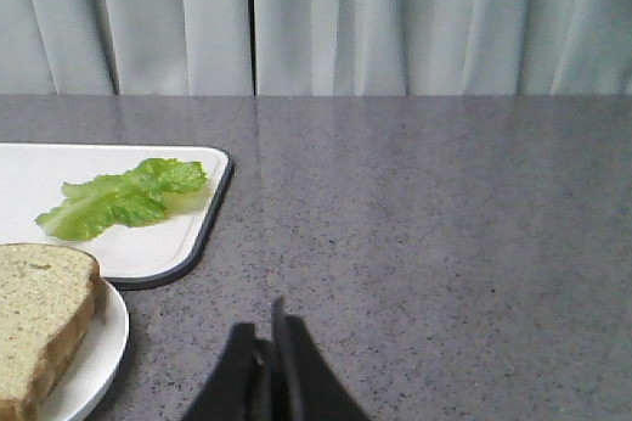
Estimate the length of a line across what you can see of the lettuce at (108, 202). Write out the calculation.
True size ~ 14.9 cm
Edges: (39, 223), (206, 175)
Apparent size = sqrt((206 - 39)**2 + (223 - 175)**2) = 174 px
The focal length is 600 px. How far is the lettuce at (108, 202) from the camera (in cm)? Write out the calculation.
Depth = focal length * true size / apparent size = 600 * 14.9 / 174 = 51.4 cm
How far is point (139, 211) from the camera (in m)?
0.520
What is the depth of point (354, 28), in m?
0.775
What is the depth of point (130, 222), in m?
0.519
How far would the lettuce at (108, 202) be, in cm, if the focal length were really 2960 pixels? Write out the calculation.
Depth = focal length * true size / apparent size = 2960 * 14.9 / 174 = 253.5 cm
